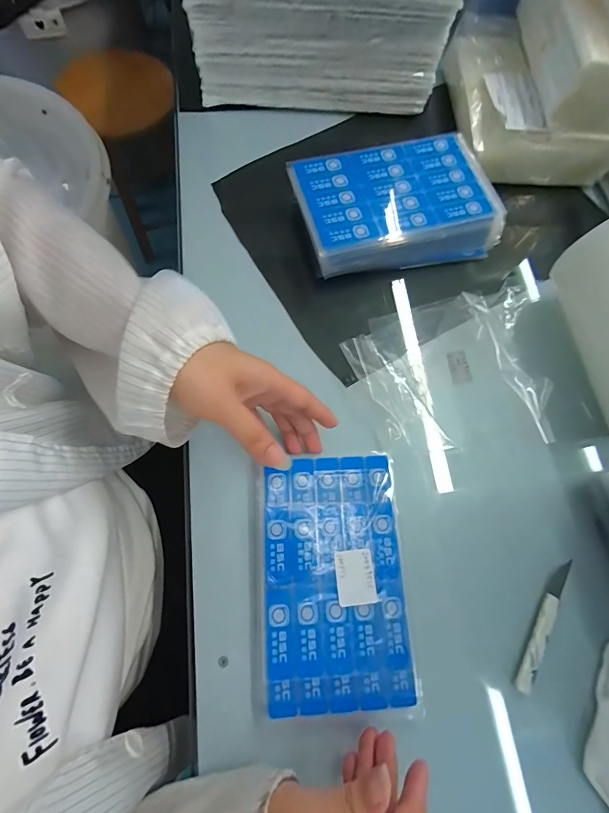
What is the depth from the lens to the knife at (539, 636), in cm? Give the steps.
Edges: (563, 563), (520, 693)
True size across the line of sight ~ 11.0 cm
Apparent size = sqrt((563 - 520)**2 + (693 - 563)**2) = 137 px
Focal length ~ 360 px
Distance = focal length * true size / apparent size = 360 * 11.0 / 137 = 28.9 cm
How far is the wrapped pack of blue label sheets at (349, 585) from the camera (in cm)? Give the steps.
Edges: (322, 457), (342, 713)
True size across the line of sight ~ 20.5 cm
Apparent size = sqrt((342 - 322)**2 + (713 - 457)**2) = 257 px
Distance = focal length * true size / apparent size = 360 * 20.5 / 257 = 28.7 cm
